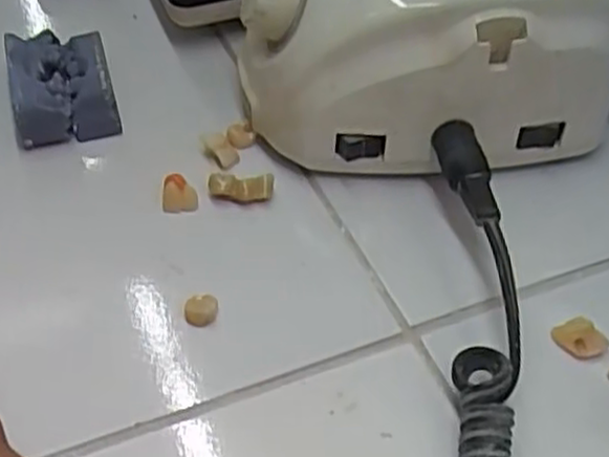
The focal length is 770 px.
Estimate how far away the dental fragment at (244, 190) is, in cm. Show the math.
Endpoints: (207, 187), (273, 189)
Physical span ≈ 2.6 cm
Span in the image = √((273 − 207)² + (189 − 187)²) = 66 px
Distance from the camera = focal length × physical span ÷ span in the image = 770 × 2.6 ÷ 66 = 30.3 cm
